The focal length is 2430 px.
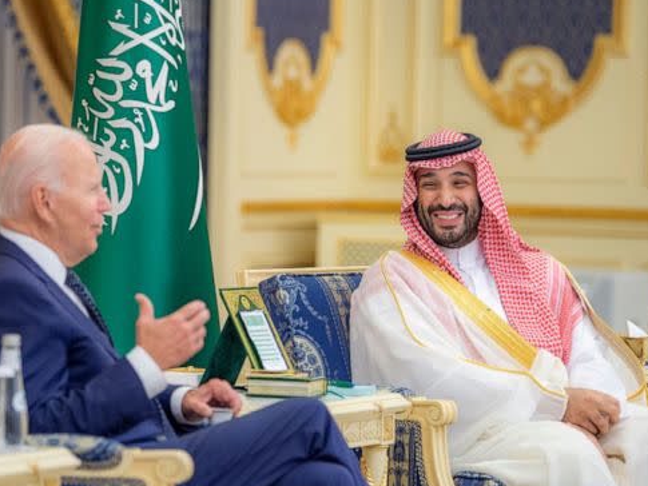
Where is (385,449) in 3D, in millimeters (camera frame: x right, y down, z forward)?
(136, 458, 5396)

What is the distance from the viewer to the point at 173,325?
4395mm

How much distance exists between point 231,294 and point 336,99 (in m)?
6.33

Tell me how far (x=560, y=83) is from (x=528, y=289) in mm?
5192

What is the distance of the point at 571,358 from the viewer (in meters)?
6.63

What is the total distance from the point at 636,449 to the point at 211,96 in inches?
192

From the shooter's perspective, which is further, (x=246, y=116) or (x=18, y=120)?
(x=246, y=116)

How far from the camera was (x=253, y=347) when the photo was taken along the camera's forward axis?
18.2 feet

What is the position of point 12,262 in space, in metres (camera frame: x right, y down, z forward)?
(-0.56, 0.04, 4.41)

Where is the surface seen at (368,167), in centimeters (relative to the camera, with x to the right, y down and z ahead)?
(22, -38, 1211)

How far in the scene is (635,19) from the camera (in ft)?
37.5

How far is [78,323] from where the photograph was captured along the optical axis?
4482 mm

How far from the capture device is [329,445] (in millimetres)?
4685

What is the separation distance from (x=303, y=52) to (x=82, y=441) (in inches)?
300

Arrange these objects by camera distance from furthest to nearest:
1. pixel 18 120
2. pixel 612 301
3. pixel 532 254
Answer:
pixel 612 301
pixel 18 120
pixel 532 254

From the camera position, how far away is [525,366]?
627 cm

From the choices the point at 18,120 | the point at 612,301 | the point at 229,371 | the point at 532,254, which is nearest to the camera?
the point at 229,371

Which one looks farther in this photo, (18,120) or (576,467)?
(18,120)

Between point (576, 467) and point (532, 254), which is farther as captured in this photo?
point (532, 254)

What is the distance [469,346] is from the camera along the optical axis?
6364mm

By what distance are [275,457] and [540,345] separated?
1.96m

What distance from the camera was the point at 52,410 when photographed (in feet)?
14.1

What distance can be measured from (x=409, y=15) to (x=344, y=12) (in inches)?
12.9
